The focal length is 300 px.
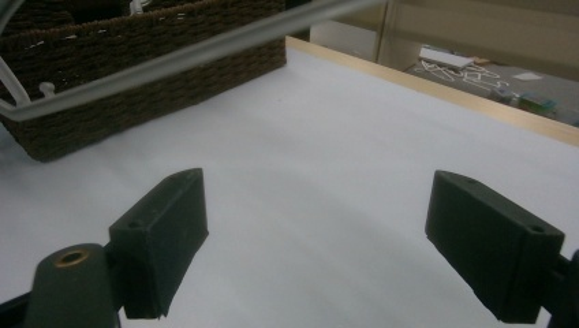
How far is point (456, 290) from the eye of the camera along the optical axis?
209mm

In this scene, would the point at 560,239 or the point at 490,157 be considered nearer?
the point at 560,239

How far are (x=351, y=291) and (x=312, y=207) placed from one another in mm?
83

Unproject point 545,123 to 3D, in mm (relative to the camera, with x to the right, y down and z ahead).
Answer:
(350, -55, 402)

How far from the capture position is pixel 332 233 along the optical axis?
9.75 inches

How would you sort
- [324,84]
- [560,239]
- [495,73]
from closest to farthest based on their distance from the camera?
[560,239]
[324,84]
[495,73]

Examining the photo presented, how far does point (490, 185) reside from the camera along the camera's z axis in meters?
0.289

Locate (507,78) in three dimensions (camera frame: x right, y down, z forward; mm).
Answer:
(1406, -550, 1897)

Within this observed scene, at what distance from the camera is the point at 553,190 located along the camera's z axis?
28.2 centimetres

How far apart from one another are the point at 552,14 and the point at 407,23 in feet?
1.919

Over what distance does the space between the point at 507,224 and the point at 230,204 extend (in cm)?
23.0

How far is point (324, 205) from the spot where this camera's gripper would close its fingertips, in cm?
16.3

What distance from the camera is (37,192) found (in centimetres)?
28.3

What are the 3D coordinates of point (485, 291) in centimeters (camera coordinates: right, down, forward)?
(5.1, 3.3, 7.7)

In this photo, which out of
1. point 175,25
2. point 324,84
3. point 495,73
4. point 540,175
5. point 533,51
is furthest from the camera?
point 495,73

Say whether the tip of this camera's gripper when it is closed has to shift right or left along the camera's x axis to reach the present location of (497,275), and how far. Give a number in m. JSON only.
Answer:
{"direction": "right", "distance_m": 0.043}

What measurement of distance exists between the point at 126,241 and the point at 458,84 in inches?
85.15

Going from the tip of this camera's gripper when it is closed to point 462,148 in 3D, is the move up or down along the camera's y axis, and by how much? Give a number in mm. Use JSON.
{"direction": "up", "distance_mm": 24}

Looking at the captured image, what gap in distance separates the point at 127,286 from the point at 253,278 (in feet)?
0.524

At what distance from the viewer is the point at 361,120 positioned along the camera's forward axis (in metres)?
0.379

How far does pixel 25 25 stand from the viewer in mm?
455

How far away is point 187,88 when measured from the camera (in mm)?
394

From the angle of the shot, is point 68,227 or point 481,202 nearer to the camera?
point 481,202

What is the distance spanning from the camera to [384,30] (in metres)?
1.630

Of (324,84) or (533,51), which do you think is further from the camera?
(533,51)

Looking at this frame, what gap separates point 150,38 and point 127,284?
1.110 feet

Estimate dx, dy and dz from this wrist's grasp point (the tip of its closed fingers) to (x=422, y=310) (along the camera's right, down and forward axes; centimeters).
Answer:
(8.1, 9.2, 8.6)
